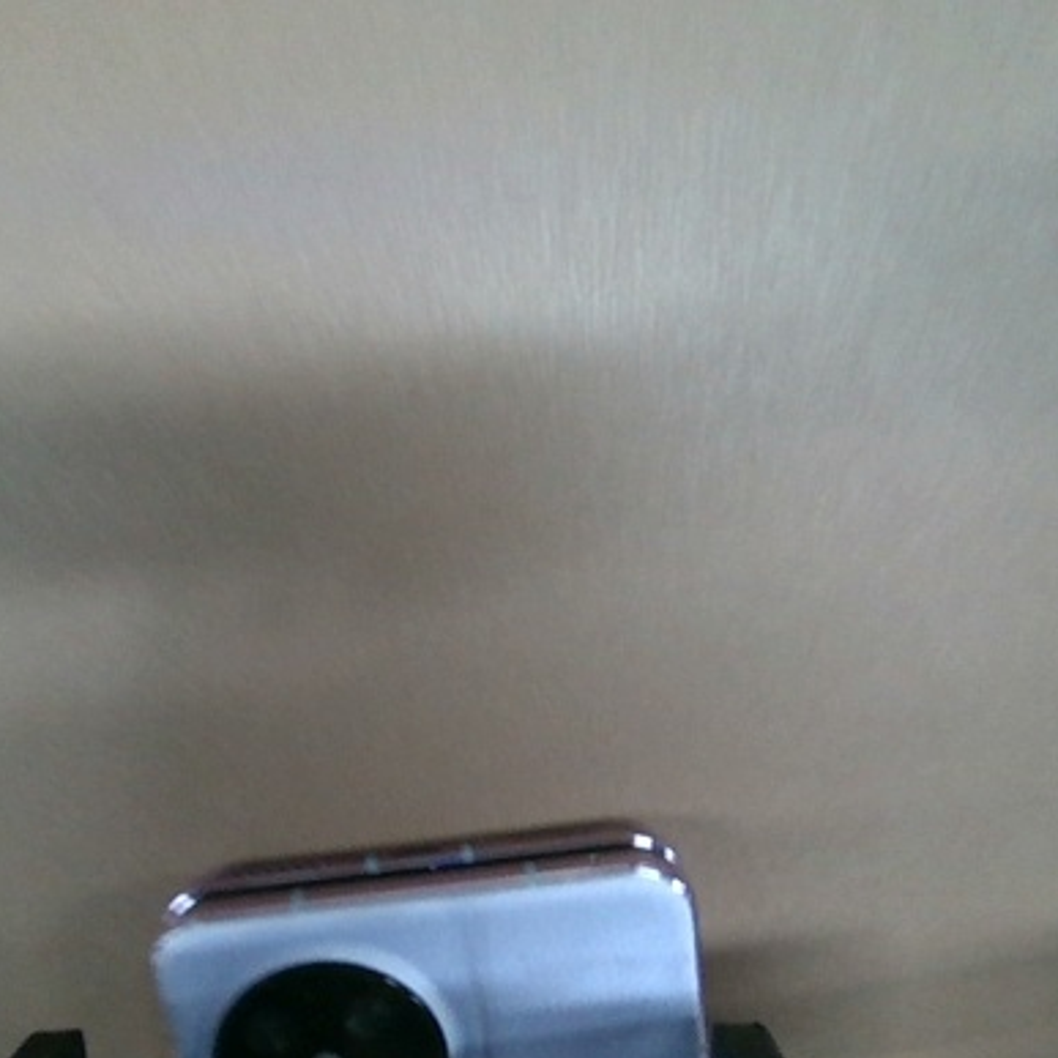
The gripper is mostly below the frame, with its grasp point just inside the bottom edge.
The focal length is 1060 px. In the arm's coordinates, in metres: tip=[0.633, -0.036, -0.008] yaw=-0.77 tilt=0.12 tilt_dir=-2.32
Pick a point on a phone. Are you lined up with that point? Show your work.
Phone: at (444, 1040)
Where the gripper would land: (401, 1045)
Gap right in the image ≈ 0.007 m
Gap up in the image ≈ 0.011 m
Image right, in the arm's axes = (cos(yaw), sin(yaw)) = (cos(-0.77), sin(-0.77)) = (0.718, -0.696)
Image up, in the arm's axes = (-sin(yaw), cos(yaw)) = (0.696, 0.718)
Move = gap right · image right + gap up · image up = 0.007 · (0.718, -0.696) + 0.011 · (0.696, 0.718) = (0.013, 0.003) m
Target = tip + move = (0.633, -0.036) + (0.013, 0.003) = (0.646, -0.033) m
Distance to move = √(0.013² + 0.003²) = 0.013 m
Lined up (within 0.02 m)? 0.013 < 0.02, so yes
